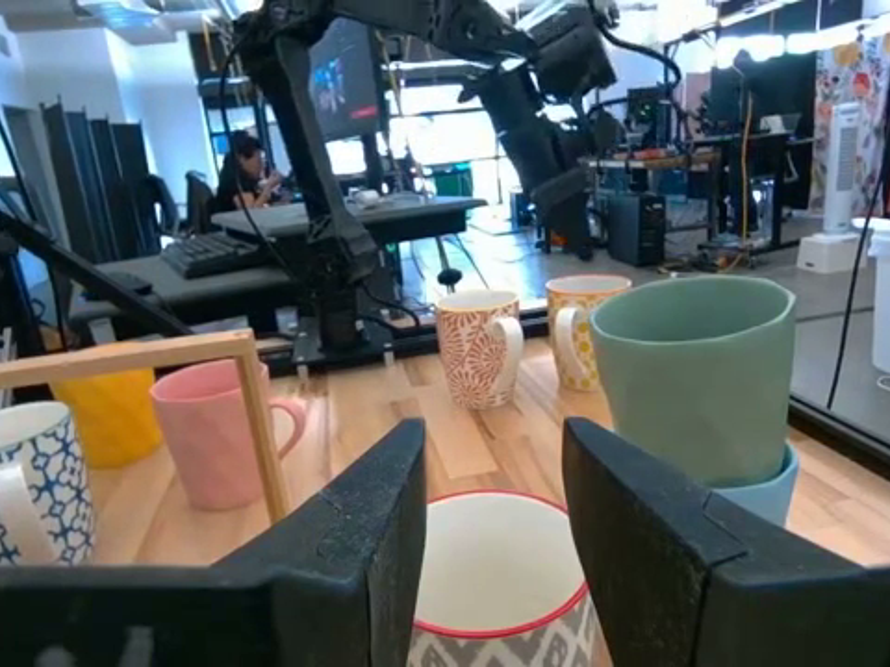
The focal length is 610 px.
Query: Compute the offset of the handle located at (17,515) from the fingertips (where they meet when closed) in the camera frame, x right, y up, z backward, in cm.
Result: (-26.9, -9.0, -25.2)
